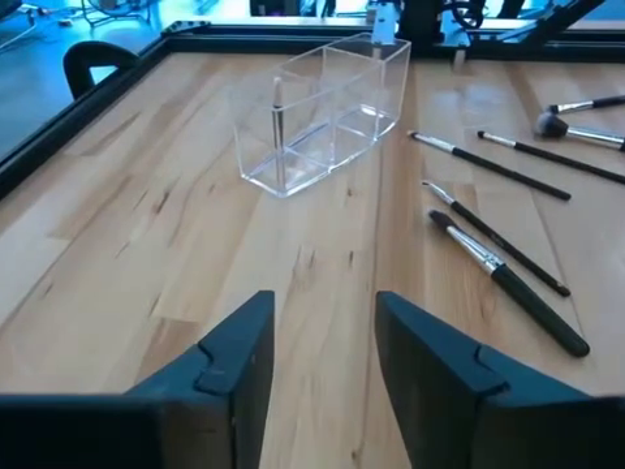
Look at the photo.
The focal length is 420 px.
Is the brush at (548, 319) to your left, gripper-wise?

Nope

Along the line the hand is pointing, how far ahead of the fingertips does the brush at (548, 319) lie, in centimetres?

About 11.9 centimetres, forward only.

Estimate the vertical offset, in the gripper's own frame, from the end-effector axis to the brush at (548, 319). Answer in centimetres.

The gripper should go 7.4 centimetres down.

